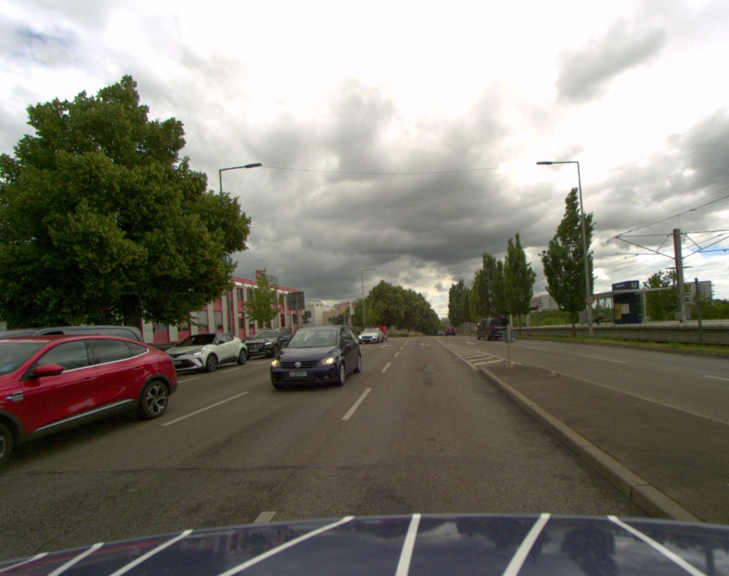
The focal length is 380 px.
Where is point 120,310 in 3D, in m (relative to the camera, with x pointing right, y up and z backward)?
(-10.52, -1.11, -18.61)

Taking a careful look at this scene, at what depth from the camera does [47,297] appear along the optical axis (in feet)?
47.5

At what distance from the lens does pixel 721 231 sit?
22958 millimetres

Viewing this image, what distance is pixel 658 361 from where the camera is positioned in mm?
11707

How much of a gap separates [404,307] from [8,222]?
215ft

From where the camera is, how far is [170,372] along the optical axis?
25.8 ft

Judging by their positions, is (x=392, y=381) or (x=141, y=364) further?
(x=392, y=381)

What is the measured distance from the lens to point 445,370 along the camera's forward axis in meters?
12.4

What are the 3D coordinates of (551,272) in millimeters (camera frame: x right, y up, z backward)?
(13025, 1067, -24876)

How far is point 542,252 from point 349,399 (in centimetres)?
2372

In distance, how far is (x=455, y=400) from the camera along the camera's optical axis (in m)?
7.63

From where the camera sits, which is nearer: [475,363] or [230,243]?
[475,363]

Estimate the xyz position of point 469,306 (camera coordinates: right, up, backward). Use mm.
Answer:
(17946, -3118, -61884)

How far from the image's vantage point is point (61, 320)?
580 inches

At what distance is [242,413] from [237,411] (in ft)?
1.04

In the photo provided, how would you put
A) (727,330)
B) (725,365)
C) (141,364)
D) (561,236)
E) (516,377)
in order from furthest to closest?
(561,236), (727,330), (725,365), (516,377), (141,364)

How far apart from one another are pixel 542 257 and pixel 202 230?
20.7 meters

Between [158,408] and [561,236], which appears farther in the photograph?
[561,236]

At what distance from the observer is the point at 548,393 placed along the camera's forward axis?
278 inches

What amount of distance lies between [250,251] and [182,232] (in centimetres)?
426

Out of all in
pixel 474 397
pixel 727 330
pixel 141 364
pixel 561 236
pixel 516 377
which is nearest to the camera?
pixel 141 364

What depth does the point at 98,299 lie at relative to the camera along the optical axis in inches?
586

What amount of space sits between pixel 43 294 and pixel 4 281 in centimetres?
105
